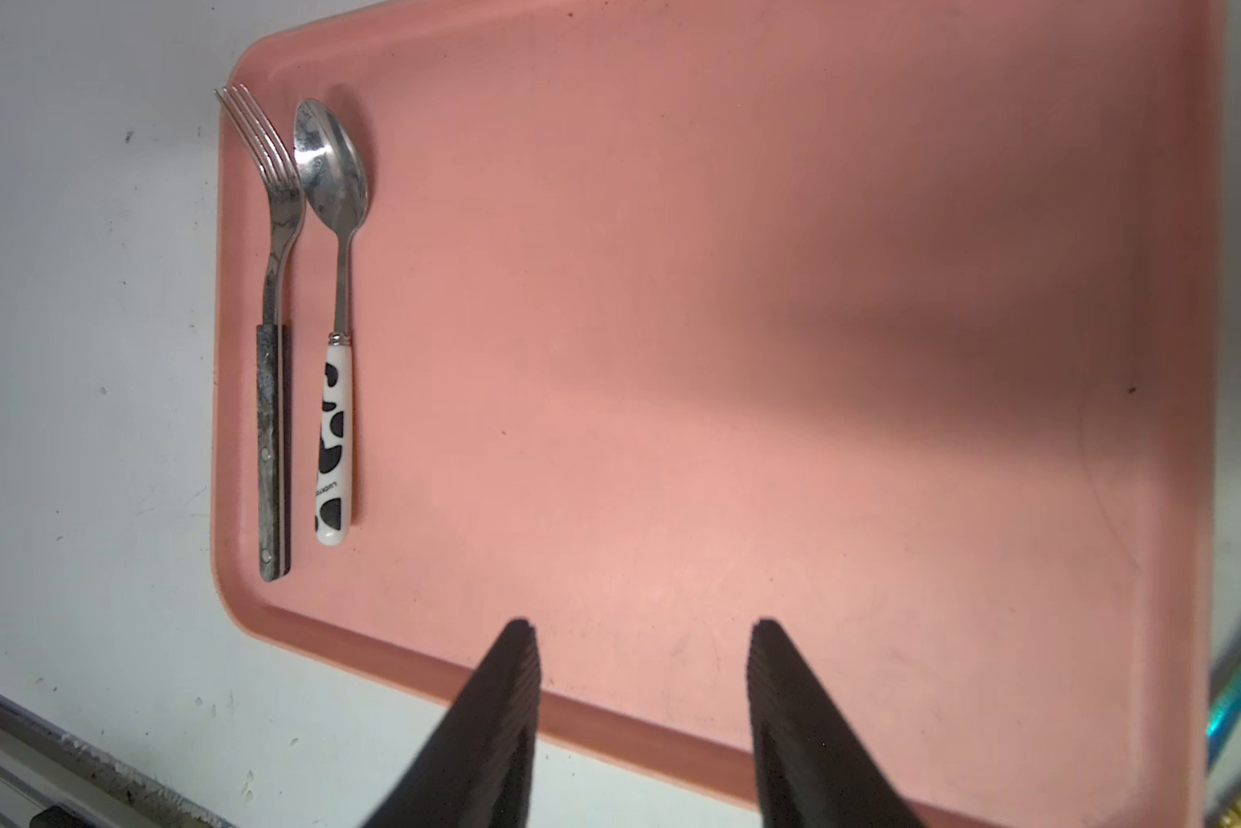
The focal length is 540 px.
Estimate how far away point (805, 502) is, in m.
0.18
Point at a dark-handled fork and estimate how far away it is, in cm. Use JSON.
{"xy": [276, 166], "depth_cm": 26.3}
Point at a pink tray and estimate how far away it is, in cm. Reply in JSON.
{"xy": [785, 247], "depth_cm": 18.1}
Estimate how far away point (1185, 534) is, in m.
0.14
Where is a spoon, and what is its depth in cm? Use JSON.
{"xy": [329, 166], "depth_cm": 23.6}
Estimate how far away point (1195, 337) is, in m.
0.14
